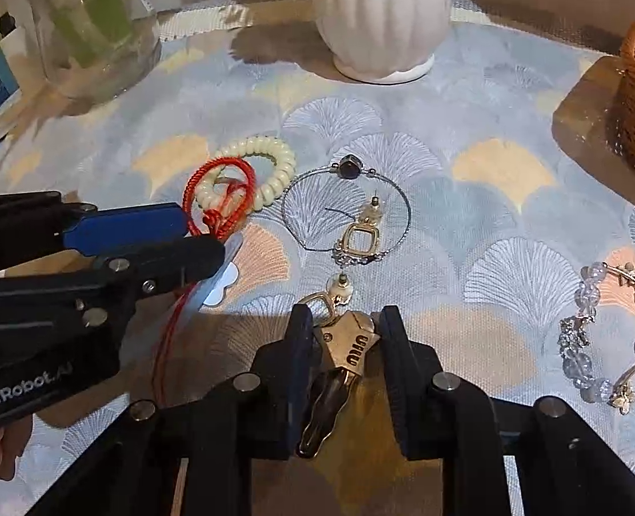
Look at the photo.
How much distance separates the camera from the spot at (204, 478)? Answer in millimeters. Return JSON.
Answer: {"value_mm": 54}
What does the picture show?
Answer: Black robot grippers reach over a patterned tablecloth with several pieces of jewellery on it.
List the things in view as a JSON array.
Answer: ["black gripper jaws", "second robot gripper", "red cord bracelet", "cream beaded bracelet", "silver bangle with dark stone", "gold earrings", "gold and black item", "clear beaded bracelet", "white ribbed vase", "glass vase with green stems", "patterned tablecloth"]
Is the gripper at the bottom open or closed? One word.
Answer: Open
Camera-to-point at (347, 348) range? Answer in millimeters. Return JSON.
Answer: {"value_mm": 118}
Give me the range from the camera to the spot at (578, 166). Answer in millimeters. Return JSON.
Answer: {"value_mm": 155}
